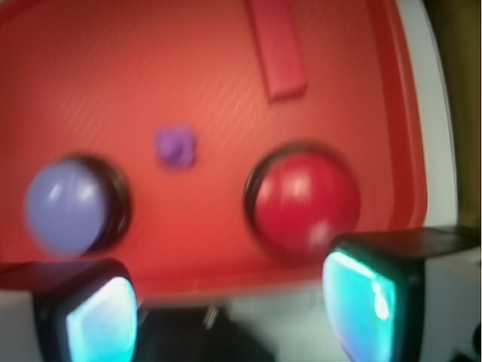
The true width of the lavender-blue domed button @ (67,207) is 3.2 inches.
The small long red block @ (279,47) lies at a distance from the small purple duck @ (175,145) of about 4.1 inches.
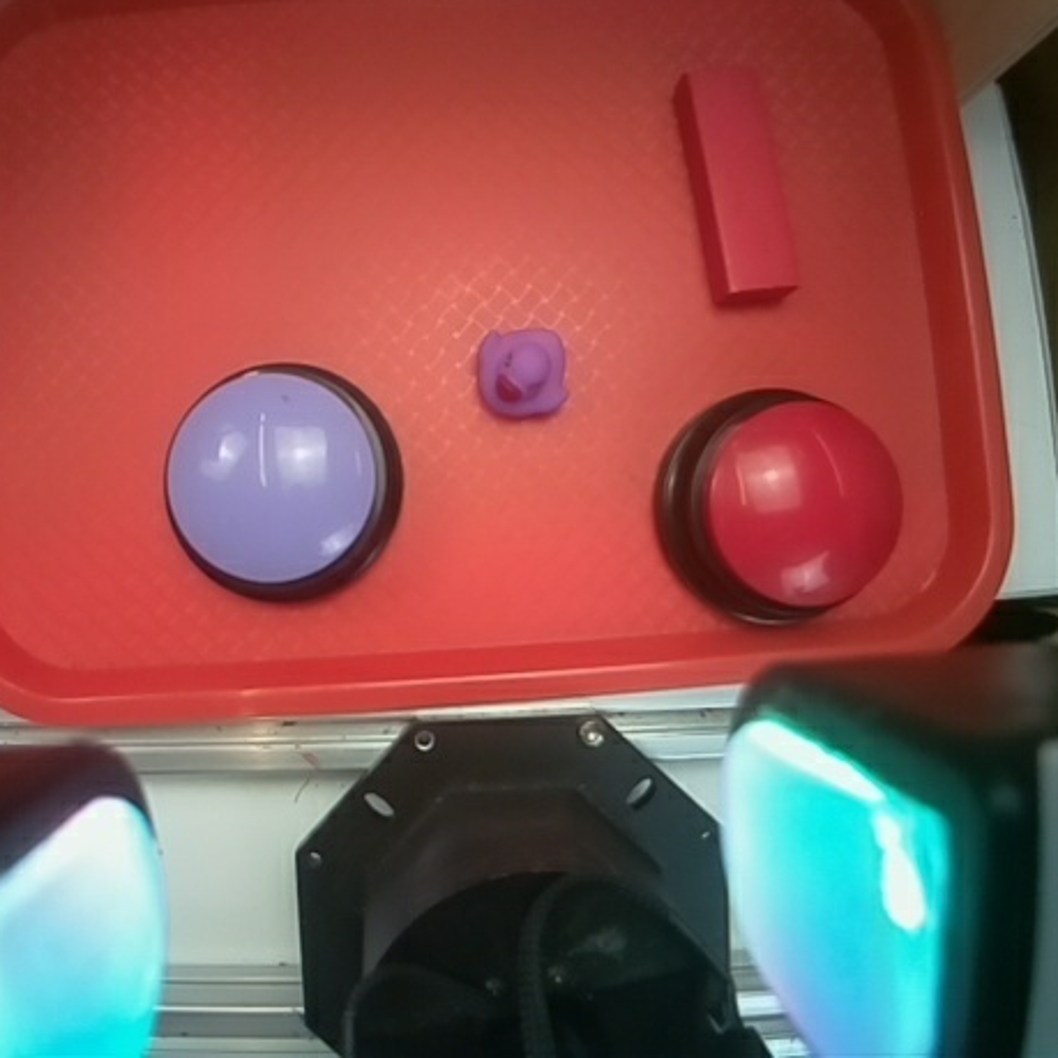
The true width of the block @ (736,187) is 1.3 inches.
